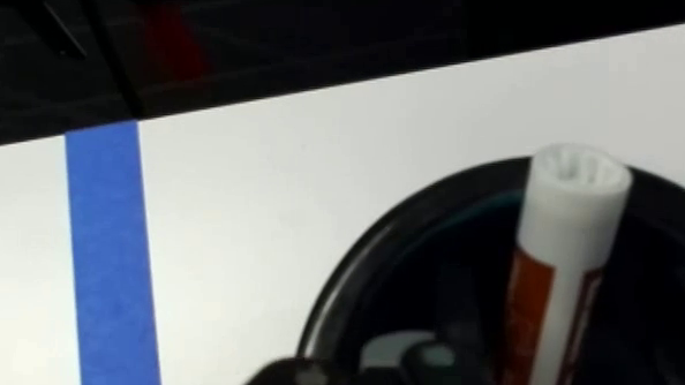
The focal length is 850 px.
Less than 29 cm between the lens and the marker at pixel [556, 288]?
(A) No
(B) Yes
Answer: B
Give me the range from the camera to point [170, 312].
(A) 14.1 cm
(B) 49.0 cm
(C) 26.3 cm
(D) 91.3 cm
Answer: C
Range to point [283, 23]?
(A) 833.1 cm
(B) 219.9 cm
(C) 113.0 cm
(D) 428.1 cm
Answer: C
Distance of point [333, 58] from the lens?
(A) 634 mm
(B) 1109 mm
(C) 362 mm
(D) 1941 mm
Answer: B
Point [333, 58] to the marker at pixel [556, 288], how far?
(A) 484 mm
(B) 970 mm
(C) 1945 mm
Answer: B
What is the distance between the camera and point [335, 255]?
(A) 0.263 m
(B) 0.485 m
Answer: A
